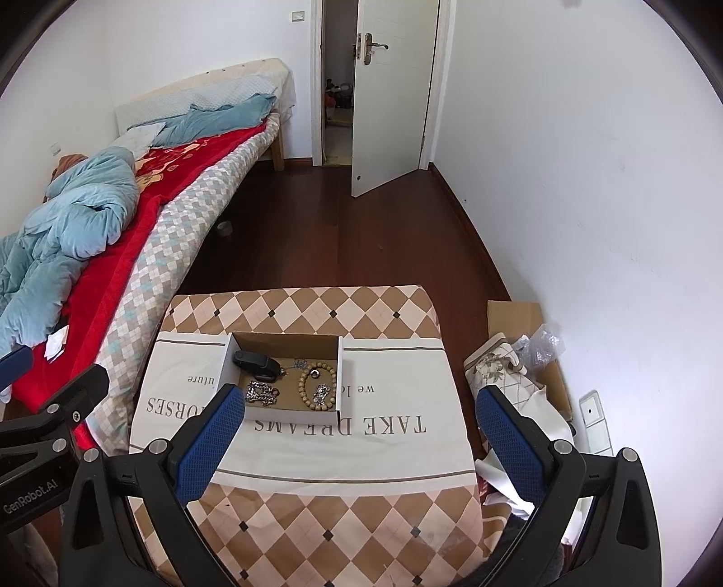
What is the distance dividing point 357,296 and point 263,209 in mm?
1325

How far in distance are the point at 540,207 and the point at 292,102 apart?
1.784m

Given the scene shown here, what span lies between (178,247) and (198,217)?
6.27 inches

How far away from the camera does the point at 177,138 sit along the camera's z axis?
1.295 metres

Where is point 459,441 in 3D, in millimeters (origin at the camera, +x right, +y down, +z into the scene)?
(157, 212, 384)

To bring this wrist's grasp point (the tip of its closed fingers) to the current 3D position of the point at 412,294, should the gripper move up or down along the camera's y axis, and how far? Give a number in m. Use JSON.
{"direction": "up", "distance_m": 0.063}

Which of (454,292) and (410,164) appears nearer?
(454,292)

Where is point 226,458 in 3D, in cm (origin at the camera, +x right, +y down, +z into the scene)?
(-20.5, 23.2, 34.6)

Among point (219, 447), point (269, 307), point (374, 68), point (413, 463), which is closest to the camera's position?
point (219, 447)

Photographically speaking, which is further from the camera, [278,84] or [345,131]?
[345,131]

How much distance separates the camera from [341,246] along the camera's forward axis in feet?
4.527

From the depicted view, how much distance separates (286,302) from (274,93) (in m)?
1.756

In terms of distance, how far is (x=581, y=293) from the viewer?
656mm

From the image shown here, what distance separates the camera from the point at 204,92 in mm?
1328

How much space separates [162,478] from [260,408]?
0.310 meters

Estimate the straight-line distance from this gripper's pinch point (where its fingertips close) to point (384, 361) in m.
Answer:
0.352

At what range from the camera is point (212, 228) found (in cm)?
145.8

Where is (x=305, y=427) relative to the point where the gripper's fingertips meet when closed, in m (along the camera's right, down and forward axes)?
(-0.084, 0.148, 0.265)

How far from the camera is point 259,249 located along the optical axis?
1.344 m

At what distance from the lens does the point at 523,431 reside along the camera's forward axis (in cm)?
7.5

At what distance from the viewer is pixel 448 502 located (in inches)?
12.59

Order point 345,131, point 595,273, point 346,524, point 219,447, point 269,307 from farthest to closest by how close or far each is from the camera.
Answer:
point 345,131, point 595,273, point 269,307, point 346,524, point 219,447

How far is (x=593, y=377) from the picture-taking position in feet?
1.892

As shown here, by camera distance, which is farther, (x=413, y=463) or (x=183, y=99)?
(x=183, y=99)

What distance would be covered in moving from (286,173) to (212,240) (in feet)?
2.998

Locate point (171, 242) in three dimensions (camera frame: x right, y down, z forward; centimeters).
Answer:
(-54.4, -18.6, 65.5)

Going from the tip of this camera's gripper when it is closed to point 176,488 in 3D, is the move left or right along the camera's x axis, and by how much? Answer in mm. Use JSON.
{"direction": "left", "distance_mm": 54}
